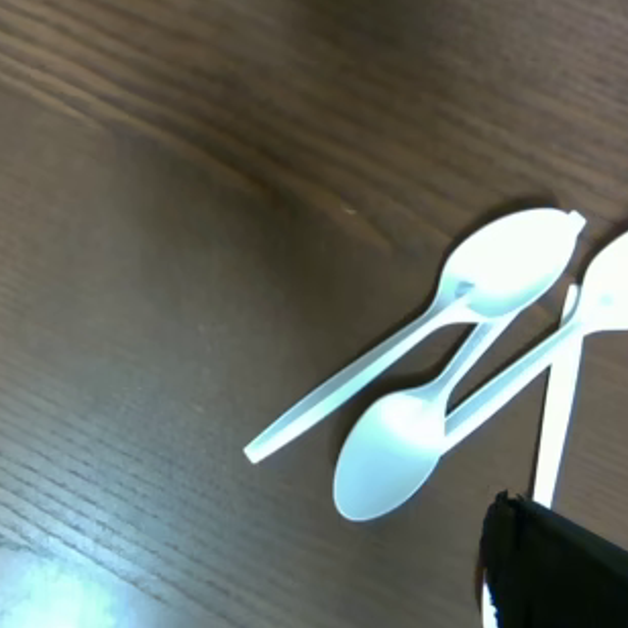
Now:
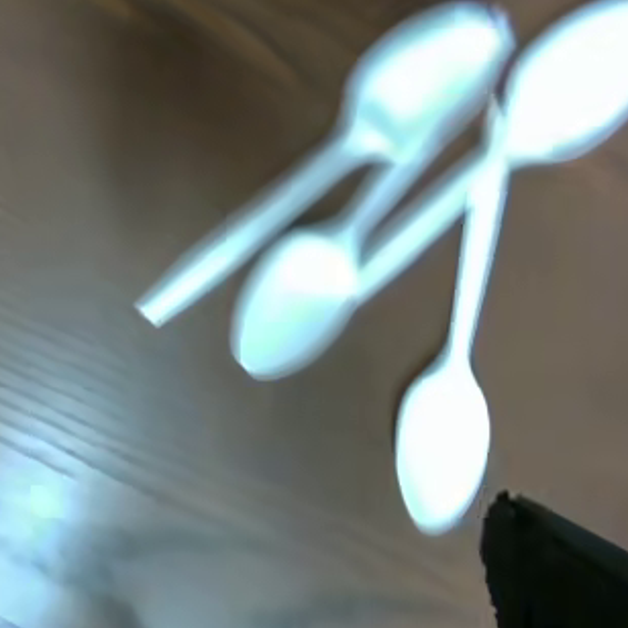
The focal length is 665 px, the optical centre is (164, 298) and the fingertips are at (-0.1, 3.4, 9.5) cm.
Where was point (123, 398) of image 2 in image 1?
[220, 531]
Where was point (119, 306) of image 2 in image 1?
[224, 445]
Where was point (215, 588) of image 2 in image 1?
out of view
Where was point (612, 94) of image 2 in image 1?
out of view
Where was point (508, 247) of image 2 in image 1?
[587, 411]
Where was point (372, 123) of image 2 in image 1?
[465, 299]
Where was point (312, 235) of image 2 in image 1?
[408, 392]
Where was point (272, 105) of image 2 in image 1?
[373, 274]
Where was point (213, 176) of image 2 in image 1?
[317, 333]
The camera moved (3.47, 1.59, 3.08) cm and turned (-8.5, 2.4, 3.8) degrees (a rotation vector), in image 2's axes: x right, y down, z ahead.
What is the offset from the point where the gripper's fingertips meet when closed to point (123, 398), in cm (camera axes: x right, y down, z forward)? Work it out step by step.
Same point in image 1: (220, 531)
Lens distortion: small
Corrected for the turn = (220, 531) rotated by (8.5, -2.4, -3.8) degrees = (202, 421)
Shift in x = 202 - 123 = 79 px
Pixels from centre = 202 - 164 = 38 px
Depth = (focal length * move right - pixels from centre * move ahead) / shift = (665 * 3.47 - 38 * 3.08) / 79 = (2307.55 - 117.04) / 79 = 2190.51 / 79 = 27.7 cm
Right of the camera = (x - centre x) * depth / focal length = (123 - 164) * 27.7 / 665 = -1.7 cm
Down from the camera = (y - centre y) * depth / focal length = (398 - 298) * 27.7 / 665 = 4.2 cm
From the fingertips = (right, down, depth) - fingertips = (-1.7, 4.2, 27.7) - (-0.1, 3.4, 9.5) = (-1.6, 0.8, 18.2) cm
Would closing now pinch that exact spot? no
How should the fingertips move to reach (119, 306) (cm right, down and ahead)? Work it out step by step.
Same point in image 1: (224, 445)
Lens distortion: small
Corrected for the turn = (224, 445) rotated by (8.5, -2.4, -3.8) degrees = (201, 341)
Shift in x = 201 - 119 = 82 px
Pixels from centre = 201 - 164 = 37 px
Depth = (focal length * move right - pixels from centre * move ahead) / shift = (665 * 3.47 - 37 * 3.08) / 82 = (2307.55 - 113.96) / 82 = 2193.59 / 82 = 26.8 cm
Right of the camera = (x - centre x) * depth / focal length = (119 - 164) * 26.8 / 665 = -1.8 cm
Down from the camera = (y - centre y) * depth / focal length = (306 - 298) * 26.8 / 665 = 0.3 cm
From the fingertips = (right, down, depth) - fingertips = (-1.8, 0.3, 26.8) - (-0.1, 3.4, 9.5) = (-1.7, -3.1, 17.3) cm
Would closing now pinch that exact spot? no
